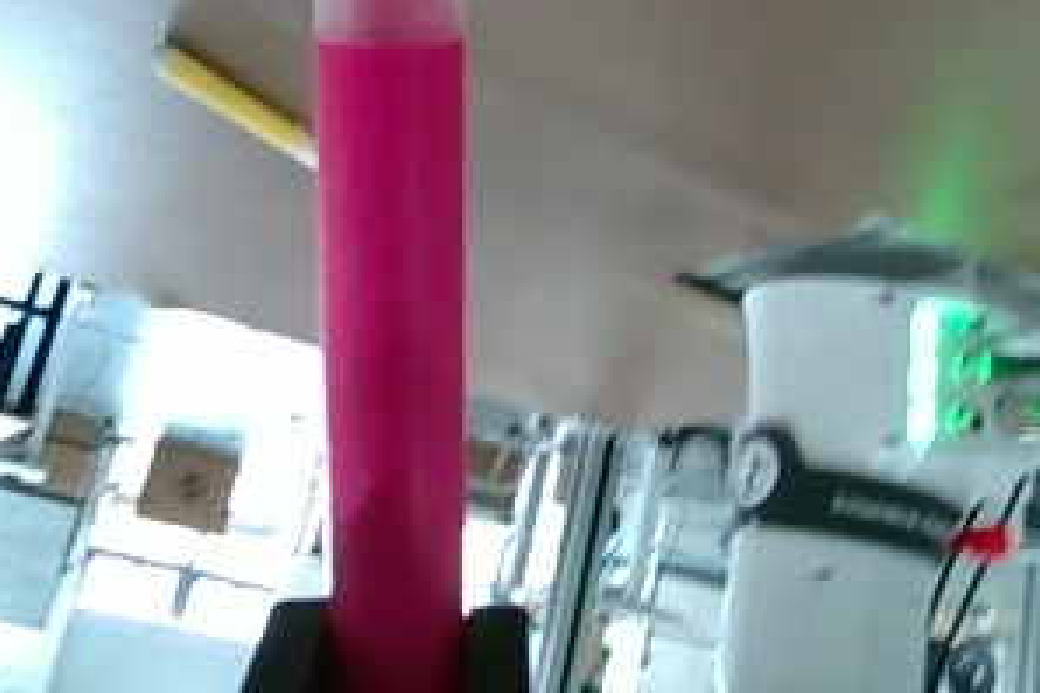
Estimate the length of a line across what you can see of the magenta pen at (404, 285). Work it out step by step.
Real span ≈ 1.4 cm
Opposite edges: (321, 284), (464, 286)
Apparent span = √((464 - 321)² + (286 - 284)²) = 143 px
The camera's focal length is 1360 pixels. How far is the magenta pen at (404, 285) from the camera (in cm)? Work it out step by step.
Depth = focal length × real span / apparent span = 1360 × 1.4 / 143 = 13.3 cm
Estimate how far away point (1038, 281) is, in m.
0.727
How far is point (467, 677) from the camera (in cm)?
13.9
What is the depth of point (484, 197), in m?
0.786
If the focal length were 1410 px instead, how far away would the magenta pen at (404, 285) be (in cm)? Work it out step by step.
Depth = focal length × real span / apparent span = 1410 × 1.4 / 143 = 13.8 cm
